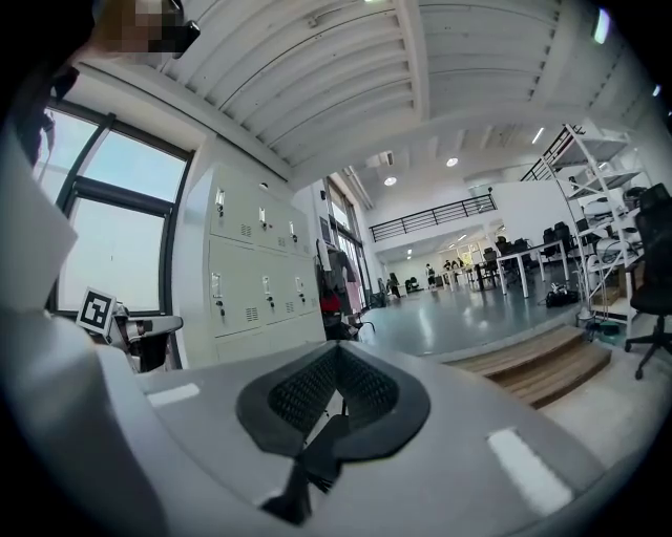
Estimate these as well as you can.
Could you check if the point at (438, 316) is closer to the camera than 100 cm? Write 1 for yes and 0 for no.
0
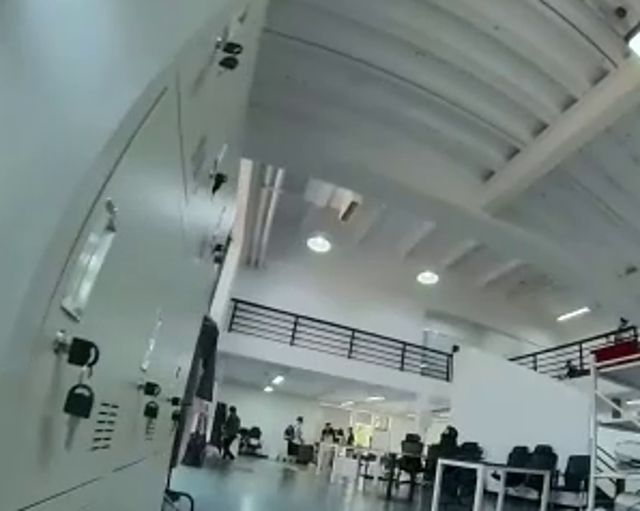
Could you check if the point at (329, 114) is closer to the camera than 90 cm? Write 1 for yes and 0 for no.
0
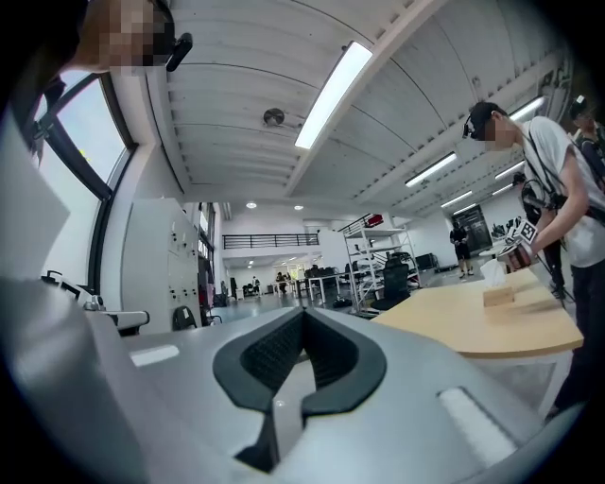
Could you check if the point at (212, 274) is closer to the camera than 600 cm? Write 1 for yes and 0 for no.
1
